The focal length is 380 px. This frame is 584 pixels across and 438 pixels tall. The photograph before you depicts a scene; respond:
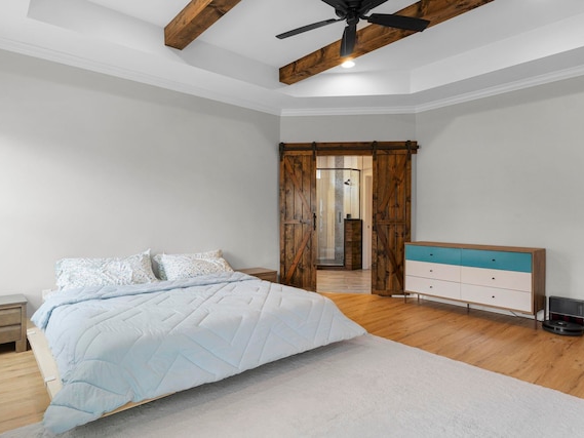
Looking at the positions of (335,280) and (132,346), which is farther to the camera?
(335,280)

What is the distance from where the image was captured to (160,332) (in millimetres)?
2296

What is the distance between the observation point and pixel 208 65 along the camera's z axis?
4.13 meters

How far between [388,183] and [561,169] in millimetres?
2062

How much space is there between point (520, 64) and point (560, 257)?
6.94 ft

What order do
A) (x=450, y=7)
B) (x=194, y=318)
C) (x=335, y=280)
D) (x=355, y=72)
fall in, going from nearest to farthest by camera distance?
1. (x=194, y=318)
2. (x=450, y=7)
3. (x=355, y=72)
4. (x=335, y=280)

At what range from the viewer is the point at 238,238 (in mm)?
5155

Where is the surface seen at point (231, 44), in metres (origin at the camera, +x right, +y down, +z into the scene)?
(-0.66, -1.90, 4.14)

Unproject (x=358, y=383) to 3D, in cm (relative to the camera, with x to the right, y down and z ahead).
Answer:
(45, 112, 261)

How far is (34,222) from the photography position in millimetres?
3543

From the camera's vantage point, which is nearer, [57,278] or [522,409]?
[522,409]

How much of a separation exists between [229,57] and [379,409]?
380 cm

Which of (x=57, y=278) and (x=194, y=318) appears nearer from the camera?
(x=194, y=318)

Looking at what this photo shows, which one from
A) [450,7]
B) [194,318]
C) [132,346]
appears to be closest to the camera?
[132,346]

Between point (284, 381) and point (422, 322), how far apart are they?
2.17m

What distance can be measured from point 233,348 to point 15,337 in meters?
2.04

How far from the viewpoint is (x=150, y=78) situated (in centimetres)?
426

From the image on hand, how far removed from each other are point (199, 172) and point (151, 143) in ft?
2.25

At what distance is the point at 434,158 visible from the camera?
5409 mm

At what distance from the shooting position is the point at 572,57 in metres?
3.85

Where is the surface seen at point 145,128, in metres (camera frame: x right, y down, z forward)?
(-1.66, -1.02, 4.28)

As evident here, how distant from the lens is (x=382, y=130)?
5.64m

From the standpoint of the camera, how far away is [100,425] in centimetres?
207
